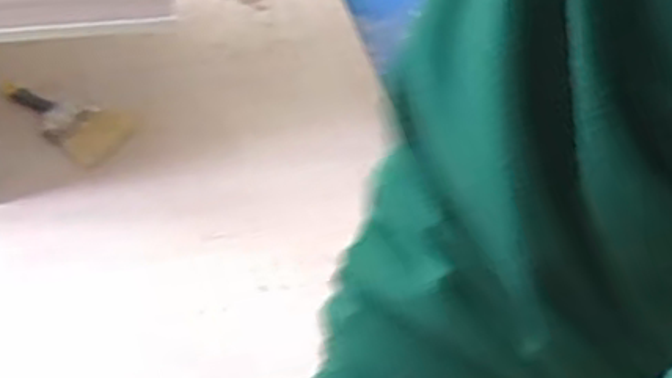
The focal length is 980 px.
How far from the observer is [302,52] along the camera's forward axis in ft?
5.430

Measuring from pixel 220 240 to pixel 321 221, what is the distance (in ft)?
0.489

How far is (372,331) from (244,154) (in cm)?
123.2

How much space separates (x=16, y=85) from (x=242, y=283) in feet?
1.690

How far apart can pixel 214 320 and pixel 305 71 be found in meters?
0.482

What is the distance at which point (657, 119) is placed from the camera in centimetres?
24.0

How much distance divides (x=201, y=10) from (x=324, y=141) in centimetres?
35.6

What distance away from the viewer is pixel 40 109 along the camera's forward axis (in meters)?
1.517

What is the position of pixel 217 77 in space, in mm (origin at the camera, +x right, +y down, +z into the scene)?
(-194, -182, 1594)

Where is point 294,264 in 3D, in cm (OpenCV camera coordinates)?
(-5.9, 10.7, 139.8)

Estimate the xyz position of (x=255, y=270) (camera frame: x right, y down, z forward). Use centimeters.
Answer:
(-11.5, 11.5, 138.7)

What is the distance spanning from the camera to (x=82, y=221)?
4.601ft

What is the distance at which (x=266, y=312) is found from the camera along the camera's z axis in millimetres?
1338

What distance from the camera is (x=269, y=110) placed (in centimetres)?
155.7

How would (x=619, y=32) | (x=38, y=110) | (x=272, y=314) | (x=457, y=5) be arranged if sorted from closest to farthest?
(x=619, y=32), (x=457, y=5), (x=272, y=314), (x=38, y=110)

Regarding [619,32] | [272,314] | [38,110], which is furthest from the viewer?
[38,110]

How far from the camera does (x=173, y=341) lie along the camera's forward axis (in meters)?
1.324

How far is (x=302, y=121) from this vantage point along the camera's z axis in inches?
61.37

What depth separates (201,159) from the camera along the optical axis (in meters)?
1.492

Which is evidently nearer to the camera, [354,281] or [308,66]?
[354,281]

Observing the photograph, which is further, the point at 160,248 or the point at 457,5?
the point at 160,248

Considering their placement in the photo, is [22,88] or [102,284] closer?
[102,284]

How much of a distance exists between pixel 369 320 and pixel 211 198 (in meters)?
1.178
